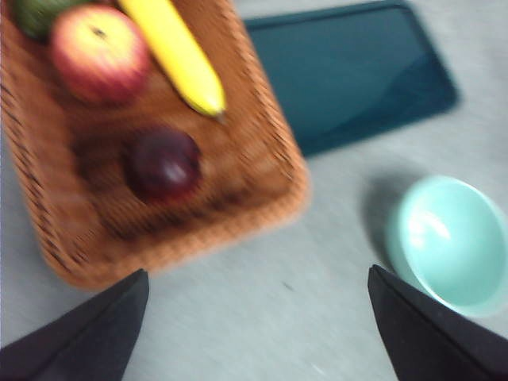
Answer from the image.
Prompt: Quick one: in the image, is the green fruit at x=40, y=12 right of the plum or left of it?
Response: left

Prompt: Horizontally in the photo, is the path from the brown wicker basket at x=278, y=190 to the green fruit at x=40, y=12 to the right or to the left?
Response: left

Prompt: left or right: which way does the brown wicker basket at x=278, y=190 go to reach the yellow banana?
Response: left

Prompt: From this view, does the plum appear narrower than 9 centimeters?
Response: Yes

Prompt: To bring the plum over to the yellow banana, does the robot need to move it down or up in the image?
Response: up

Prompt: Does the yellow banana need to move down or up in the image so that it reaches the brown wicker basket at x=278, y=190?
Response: down

